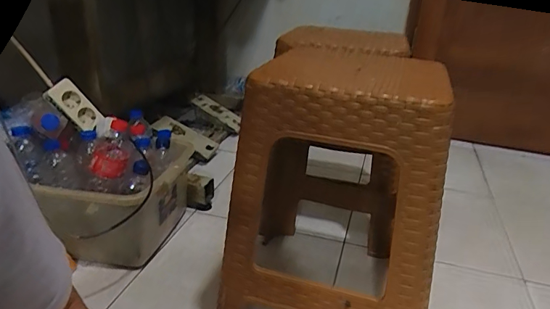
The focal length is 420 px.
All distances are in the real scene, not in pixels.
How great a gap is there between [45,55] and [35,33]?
57 mm

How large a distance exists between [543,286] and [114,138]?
3.081 ft

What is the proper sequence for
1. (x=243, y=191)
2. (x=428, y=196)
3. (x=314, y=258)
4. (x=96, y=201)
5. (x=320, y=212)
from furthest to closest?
(x=320, y=212), (x=314, y=258), (x=96, y=201), (x=243, y=191), (x=428, y=196)

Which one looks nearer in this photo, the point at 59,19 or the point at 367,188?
the point at 367,188

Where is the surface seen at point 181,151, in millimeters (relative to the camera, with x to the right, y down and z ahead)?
(-232, -6, 1050)

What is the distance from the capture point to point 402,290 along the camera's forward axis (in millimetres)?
586

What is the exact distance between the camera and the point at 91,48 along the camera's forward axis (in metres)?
1.076

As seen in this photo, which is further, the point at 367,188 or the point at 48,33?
the point at 48,33

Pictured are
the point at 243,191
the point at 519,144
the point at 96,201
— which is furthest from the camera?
the point at 519,144

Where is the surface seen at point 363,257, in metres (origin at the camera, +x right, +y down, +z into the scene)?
(0.210, 0.244, 0.994)

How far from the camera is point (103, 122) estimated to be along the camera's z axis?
0.903 meters

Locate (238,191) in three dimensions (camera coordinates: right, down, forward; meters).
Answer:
(-0.054, 0.055, 0.625)

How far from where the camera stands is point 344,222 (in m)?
1.088

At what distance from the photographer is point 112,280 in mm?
904

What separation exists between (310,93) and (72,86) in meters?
0.576

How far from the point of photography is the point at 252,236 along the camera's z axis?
0.633 meters

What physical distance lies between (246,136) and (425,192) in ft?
1.043

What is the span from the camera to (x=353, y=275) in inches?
39.78

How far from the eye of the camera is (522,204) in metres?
1.162

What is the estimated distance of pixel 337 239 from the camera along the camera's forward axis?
1032 mm

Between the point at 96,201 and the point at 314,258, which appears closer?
the point at 96,201

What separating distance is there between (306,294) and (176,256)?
1.264 ft

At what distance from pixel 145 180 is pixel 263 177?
0.366 m
